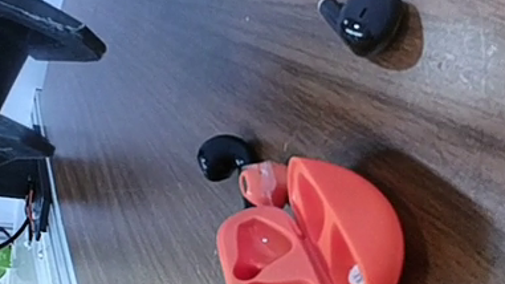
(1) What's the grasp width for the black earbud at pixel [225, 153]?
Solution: 18 mm
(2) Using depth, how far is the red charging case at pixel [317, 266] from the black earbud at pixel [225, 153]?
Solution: 65 mm
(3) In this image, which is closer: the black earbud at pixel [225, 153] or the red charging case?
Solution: the red charging case
